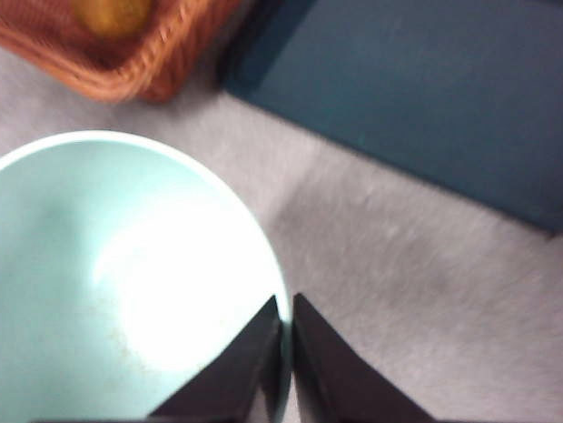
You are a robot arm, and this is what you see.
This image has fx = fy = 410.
Q: The golden oval fruit near <115, 11> vs the surface at <552, 246>, which is nearer the lens?
A: It looks like the surface at <552, 246> is nearer.
Q: How far away does the surface at <115, 156> sit from the point where this was shot?
A: 124 mm, roughly.
Q: Estimate the true distance between the surface at <552, 246> and the golden oval fruit near <115, 11>.
A: Approximately 337 mm.
Q: Is it the surface at <518, 339> or the surface at <131, 374> that's closer to the camera?
A: The nearer one is the surface at <131, 374>.
Q: is the surface at <391, 294> more distant from the lens than the surface at <56, 208>
A: Yes.
Q: Guess how far the surface at <286, 13> is from the lens.
A: 314 mm.
Q: Between the surface at <391, 294> and the surface at <518, 339>, what's the distance?
A: Roughly 69 mm.
Q: The surface at <286, 13> from the surface at <115, 156>, distance?
A: That's roughly 239 mm.
